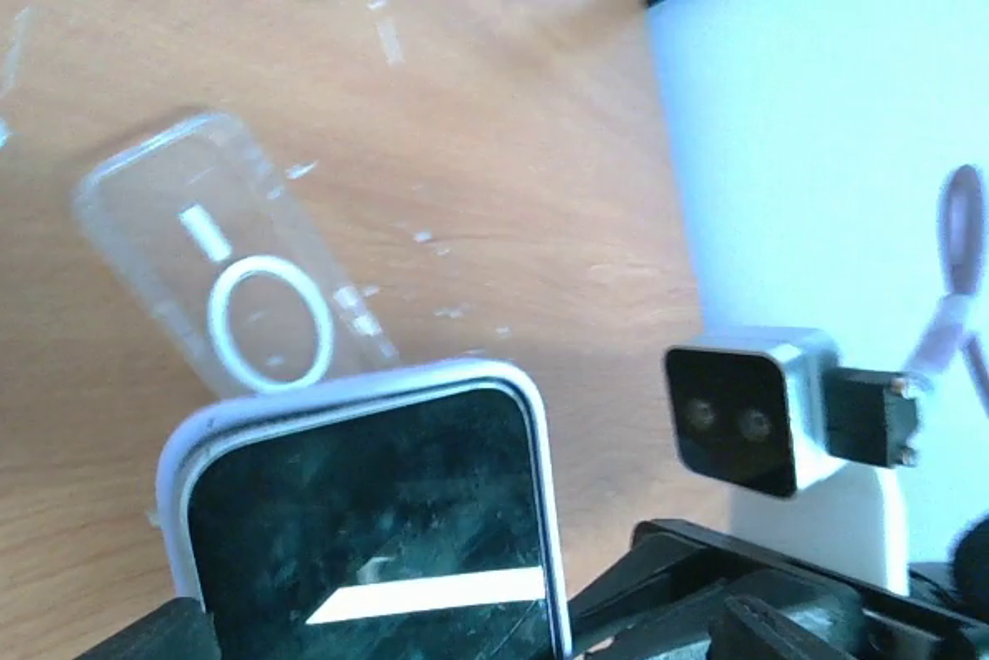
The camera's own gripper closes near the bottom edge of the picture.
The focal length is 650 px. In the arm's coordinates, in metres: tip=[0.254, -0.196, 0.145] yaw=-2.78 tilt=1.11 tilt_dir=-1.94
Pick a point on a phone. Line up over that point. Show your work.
Phone: at (365, 531)
Spot straight below the gripper: (309, 630)
Gap right in the picture ≈ 0.004 m
Gap up in the picture ≈ 0.018 m
Picture right, in the arm's axes = (cos(yaw), sin(yaw)) = (cos(-2.78), sin(-2.78)) = (-0.935, -0.354)
Picture up, in the arm's axes = (-sin(yaw), cos(yaw)) = (0.354, -0.935)
Move = gap right · picture right + gap up · picture up = 0.004 · (-0.935, -0.354) + 0.018 · (0.354, -0.935) = (0.003, -0.018) m
Target = tip + move = (0.254, -0.196) + (0.003, -0.018) = (0.257, -0.214) m
Length of the move = √(0.003² + (-0.018)²) = 0.018 m
Lined up to begin with (within 0.02 m)? 0.018 < 0.02, so yes
